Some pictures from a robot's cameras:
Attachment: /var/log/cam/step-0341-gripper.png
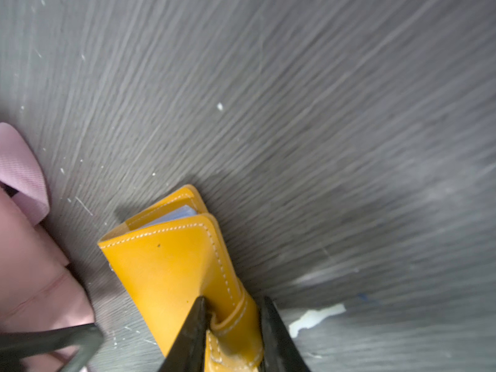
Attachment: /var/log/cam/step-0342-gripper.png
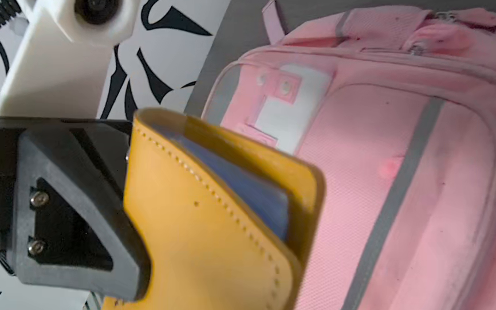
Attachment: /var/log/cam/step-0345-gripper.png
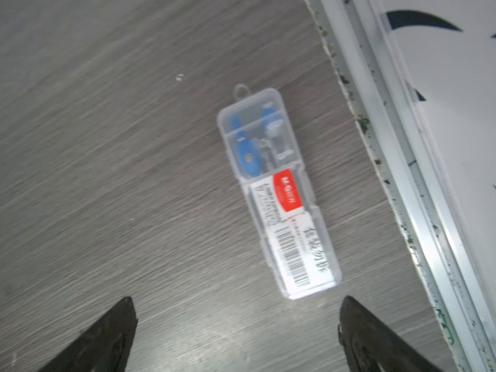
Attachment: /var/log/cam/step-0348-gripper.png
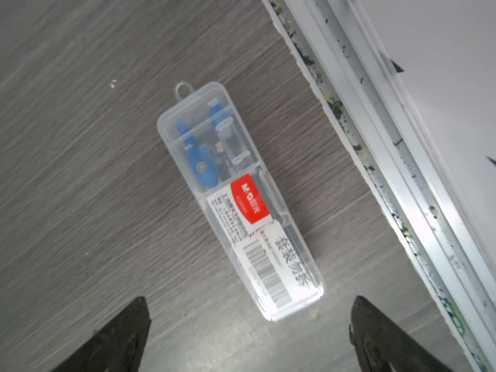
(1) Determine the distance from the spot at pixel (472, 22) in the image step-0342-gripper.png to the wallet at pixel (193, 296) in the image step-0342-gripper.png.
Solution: Measured in 3D, the distance from the spot at pixel (472, 22) in the image step-0342-gripper.png to the wallet at pixel (193, 296) in the image step-0342-gripper.png is 39.1 cm.
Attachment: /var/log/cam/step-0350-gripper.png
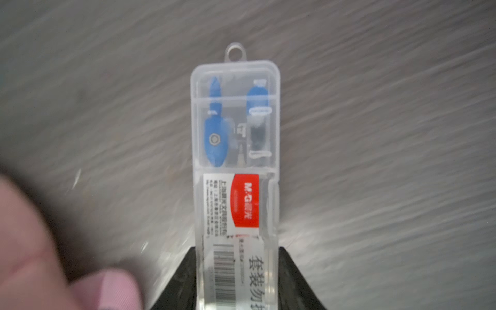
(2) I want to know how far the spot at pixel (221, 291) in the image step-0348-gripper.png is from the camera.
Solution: The depth of the spot at pixel (221, 291) in the image step-0348-gripper.png is 13.8 cm.
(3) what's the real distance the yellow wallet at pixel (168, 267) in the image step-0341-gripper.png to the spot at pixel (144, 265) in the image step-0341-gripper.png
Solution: The vector from the yellow wallet at pixel (168, 267) in the image step-0341-gripper.png to the spot at pixel (144, 265) in the image step-0341-gripper.png has a length of 1.7 cm.
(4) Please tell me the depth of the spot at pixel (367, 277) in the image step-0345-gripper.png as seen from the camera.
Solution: Seen from the camera, the spot at pixel (367, 277) in the image step-0345-gripper.png lies at a depth of 15.4 cm.
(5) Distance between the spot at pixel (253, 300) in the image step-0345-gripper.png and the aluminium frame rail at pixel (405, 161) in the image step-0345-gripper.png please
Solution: From the spot at pixel (253, 300) in the image step-0345-gripper.png to the aluminium frame rail at pixel (405, 161) in the image step-0345-gripper.png it is 14.7 cm.
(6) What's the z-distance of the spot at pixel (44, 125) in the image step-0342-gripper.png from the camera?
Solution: Along the camera's viewing axis, the spot at pixel (44, 125) in the image step-0342-gripper.png is 15.3 cm out.
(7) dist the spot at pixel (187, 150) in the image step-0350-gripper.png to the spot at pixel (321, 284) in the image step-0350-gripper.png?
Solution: Going straight from the spot at pixel (187, 150) in the image step-0350-gripper.png to the spot at pixel (321, 284) in the image step-0350-gripper.png covers 13.3 cm.
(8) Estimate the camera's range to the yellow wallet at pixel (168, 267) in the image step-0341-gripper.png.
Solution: In camera coordinates, the yellow wallet at pixel (168, 267) in the image step-0341-gripper.png has a depth of 9.0 cm.
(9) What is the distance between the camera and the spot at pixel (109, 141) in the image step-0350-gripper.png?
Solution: The z-distance from the camera to the spot at pixel (109, 141) in the image step-0350-gripper.png is 13.0 cm.
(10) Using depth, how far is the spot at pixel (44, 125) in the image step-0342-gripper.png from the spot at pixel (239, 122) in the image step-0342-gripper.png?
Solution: The direct distance between the spot at pixel (44, 125) in the image step-0342-gripper.png and the spot at pixel (239, 122) in the image step-0342-gripper.png works out to 28.3 cm.
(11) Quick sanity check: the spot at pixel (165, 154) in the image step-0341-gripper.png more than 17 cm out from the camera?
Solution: No
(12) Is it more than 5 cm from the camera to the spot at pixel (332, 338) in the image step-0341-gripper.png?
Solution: Yes
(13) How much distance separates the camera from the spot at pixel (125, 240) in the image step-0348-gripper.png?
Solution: In camera coordinates, the spot at pixel (125, 240) in the image step-0348-gripper.png has a depth of 13.7 cm.
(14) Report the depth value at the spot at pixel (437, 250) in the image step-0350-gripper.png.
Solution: In camera coordinates, the spot at pixel (437, 250) in the image step-0350-gripper.png has a depth of 11.5 cm.
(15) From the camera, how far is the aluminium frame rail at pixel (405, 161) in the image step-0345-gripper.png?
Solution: From where the picture was taken, the aluminium frame rail at pixel (405, 161) in the image step-0345-gripper.png is about 15.5 cm away.
